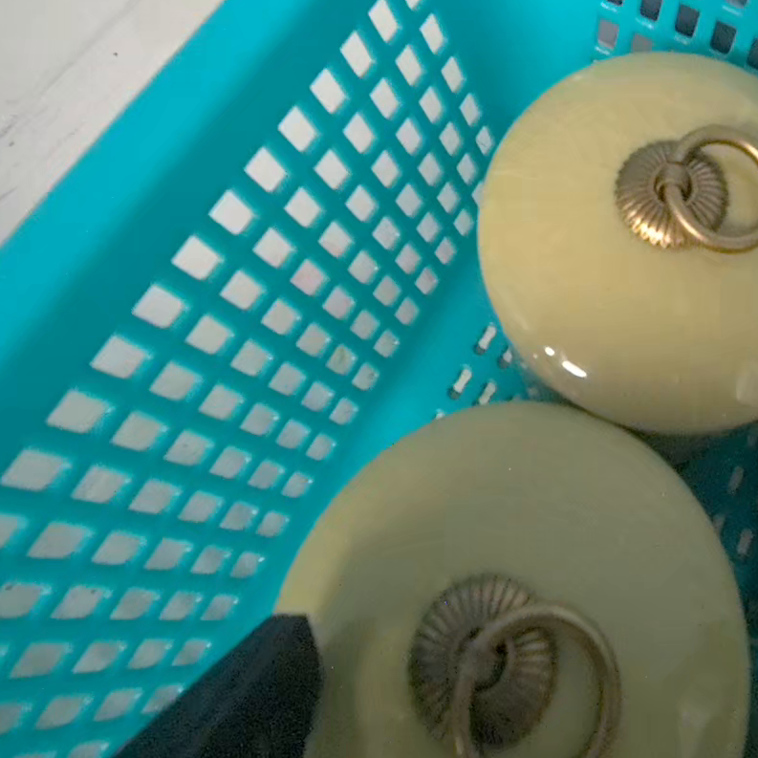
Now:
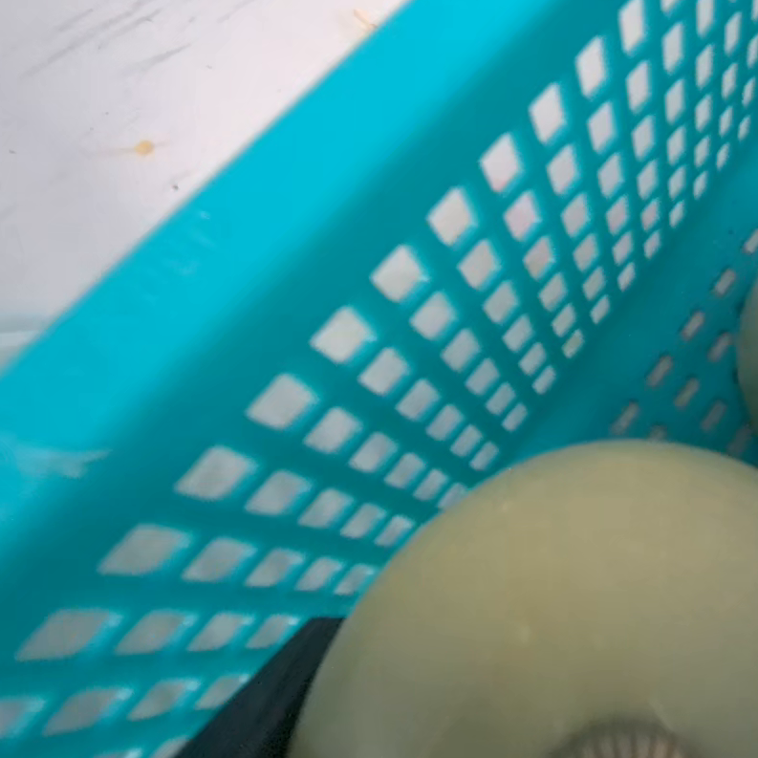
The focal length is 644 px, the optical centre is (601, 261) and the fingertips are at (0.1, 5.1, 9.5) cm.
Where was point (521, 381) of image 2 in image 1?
[311, 416]
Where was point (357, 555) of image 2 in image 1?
[171, 584]
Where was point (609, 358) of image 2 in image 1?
[416, 378]
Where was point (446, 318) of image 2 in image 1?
[194, 382]
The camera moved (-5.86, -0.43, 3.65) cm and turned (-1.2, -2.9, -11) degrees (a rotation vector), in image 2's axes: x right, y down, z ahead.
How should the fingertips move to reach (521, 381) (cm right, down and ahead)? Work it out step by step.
In image 1: (311, 416)
Lens distortion: small
Without the rotation = (311, 416) rotated by (1.2, 2.9, 11) degrees = (328, 345)
Parallax in x = 328 - 521 = -193 px
Pixels from centre = 328 - 601 = -273 px
Depth = (focal length × move right - pixels from centre × move ahead) / parallax = (644 × (-5.86) - (-273) × 3.65) / (-193) = (-3773.84 - (-996.45)) / (-193) = -2777.39 / (-193) = 14.4 cm
Right of the camera ≈ -1.8 cm
Down from the camera ≈ 2.5 cm
Offset = (right, down, depth) - fingertips = (-1.8, 2.5, 14.4) - (0.1, 5.1, 9.5) = (-1.9, -2.6, 4.9) cm
Between the fingers? no
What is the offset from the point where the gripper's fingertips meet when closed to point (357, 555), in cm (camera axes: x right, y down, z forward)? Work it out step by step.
In image 1: (171, 584)
Lens distortion: small
Without the rotation = (171, 584) rotated by (1.2, 2.9, 11) degrees = (170, 476)
Parallax in x = 170 - 357 = -187 px
Pixels from centre = 170 - 601 = -431 px
Depth = (focal length × move right - pixels from centre × move ahead) / parallax = (644 × (-5.86) - (-431) × 3.65) / (-187) = (-3773.84 - (-1573.15)) / (-187) = -2200.69 / (-187) = 11.8 cm
Right of the camera ≈ -4.5 cm
Down from the camera ≈ 5.0 cm
Offset = (right, down, depth) - fingertips = (-4.5, 5.0, 11.8) - (0.1, 5.1, 9.5) = (-4.6, -0.1, 2.3) cm
Between the fingers? no
